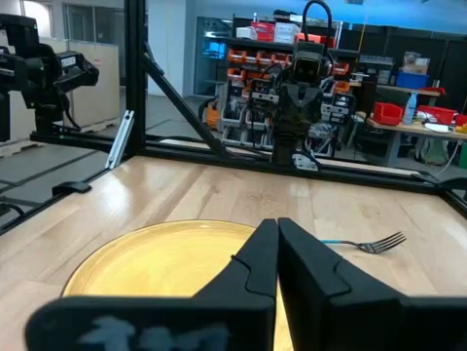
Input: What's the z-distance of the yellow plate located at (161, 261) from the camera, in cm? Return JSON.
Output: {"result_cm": 37.6}
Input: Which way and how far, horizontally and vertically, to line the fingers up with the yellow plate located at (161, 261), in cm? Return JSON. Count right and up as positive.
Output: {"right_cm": -10.9, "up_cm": -17.1}
